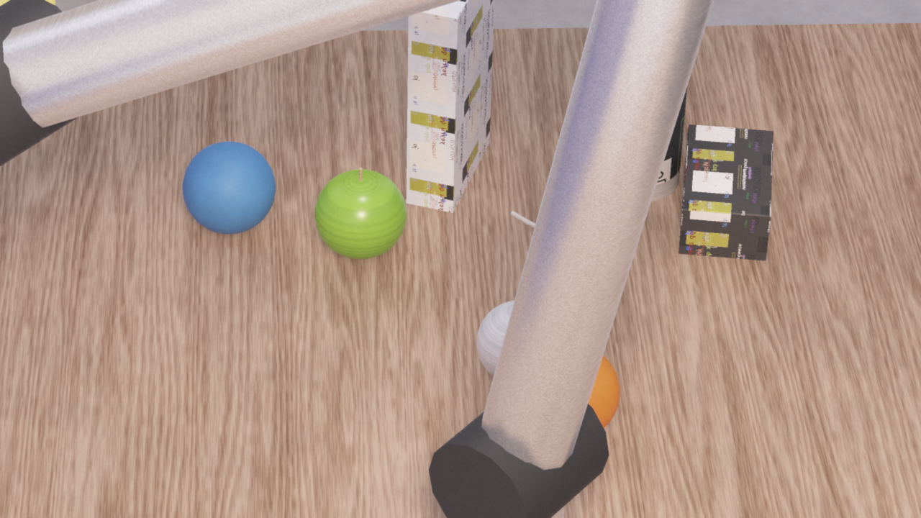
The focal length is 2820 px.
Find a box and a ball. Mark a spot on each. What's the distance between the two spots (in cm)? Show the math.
Box: at (447, 100), depth ≈ 199.9 cm
Ball: at (229, 188), depth ≈ 199.0 cm
Gap in the image plane ≈ 16.6 cm
Depth gap = 199.9 - 199.0 = 0.9 cm
Total distance = √(gap in the image plane² + depth gap²) = √(16.6² + 0.9²) = 16.6 cm
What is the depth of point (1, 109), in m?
1.49
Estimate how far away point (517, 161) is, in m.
2.11
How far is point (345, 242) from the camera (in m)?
1.98
